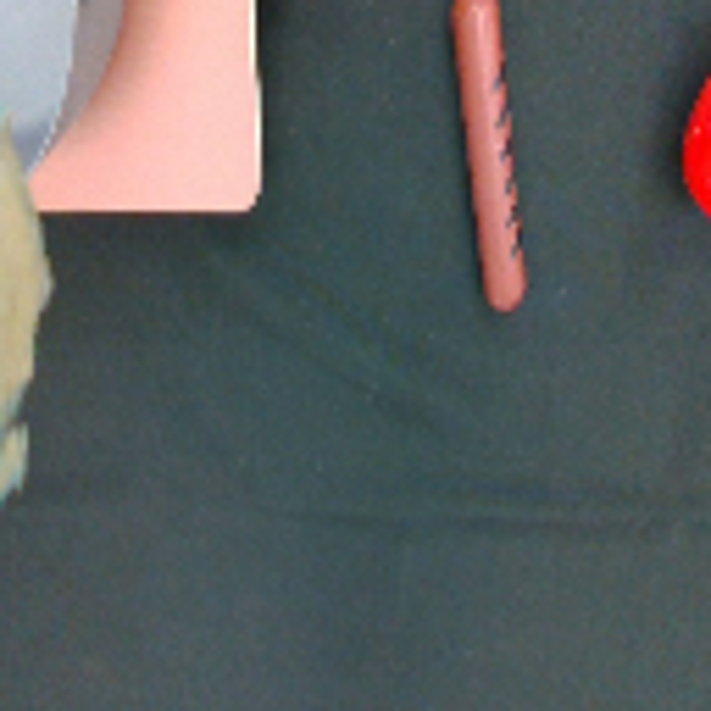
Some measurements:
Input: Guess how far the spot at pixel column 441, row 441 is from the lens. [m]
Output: About 0.367m from the camera.
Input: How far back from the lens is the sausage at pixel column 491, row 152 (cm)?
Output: Looks like 31.6cm.
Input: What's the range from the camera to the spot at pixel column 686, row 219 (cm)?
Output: Its depth is about 34.0cm.
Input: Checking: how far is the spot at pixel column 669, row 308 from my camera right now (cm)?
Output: I'd say 35.0cm.
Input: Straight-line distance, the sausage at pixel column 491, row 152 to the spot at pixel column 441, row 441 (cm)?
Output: My estimate is 11.8cm.
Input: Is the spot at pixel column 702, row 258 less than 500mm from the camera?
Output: yes
